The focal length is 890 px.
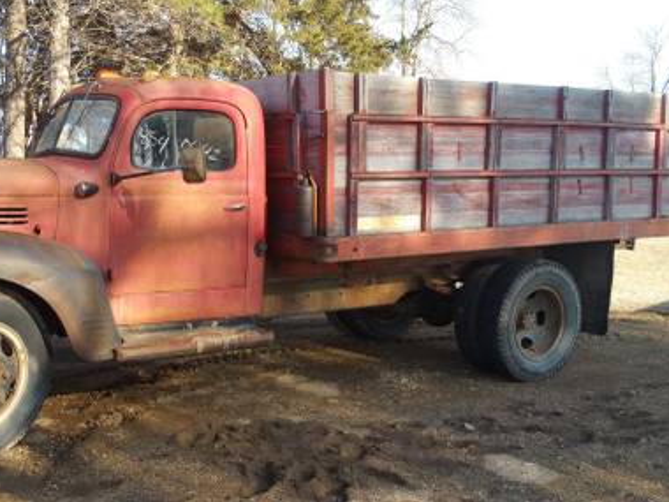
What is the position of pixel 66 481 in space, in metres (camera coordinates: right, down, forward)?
(-1.31, 1.12, 4.25)

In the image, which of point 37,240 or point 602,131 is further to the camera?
point 602,131

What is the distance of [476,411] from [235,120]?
96.0 inches

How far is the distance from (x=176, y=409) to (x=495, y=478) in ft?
6.79

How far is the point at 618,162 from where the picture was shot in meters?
7.16

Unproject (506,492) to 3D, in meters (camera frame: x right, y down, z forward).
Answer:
(0.83, 1.17, 4.38)

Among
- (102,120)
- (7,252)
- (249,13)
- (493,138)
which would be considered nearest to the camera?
(7,252)

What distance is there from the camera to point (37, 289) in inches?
179

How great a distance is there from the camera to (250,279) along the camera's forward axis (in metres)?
5.69

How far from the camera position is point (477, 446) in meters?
5.10

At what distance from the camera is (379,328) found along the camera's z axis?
26.5 ft

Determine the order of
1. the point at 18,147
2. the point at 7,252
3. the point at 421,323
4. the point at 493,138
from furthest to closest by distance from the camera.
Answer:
1. the point at 18,147
2. the point at 421,323
3. the point at 493,138
4. the point at 7,252

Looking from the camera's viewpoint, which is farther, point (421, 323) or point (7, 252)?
point (421, 323)

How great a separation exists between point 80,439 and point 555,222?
3.86 meters

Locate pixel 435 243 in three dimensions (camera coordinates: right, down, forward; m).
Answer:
(0.69, -0.05, 6.18)

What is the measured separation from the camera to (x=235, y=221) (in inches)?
219

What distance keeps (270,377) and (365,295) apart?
3.03 ft

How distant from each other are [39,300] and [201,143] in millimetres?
1412

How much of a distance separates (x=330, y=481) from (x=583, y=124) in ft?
12.2

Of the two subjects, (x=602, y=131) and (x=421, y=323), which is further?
(x=421, y=323)

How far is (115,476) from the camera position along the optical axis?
435cm

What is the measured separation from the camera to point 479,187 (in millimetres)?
6400

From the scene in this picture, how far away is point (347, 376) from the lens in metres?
6.71
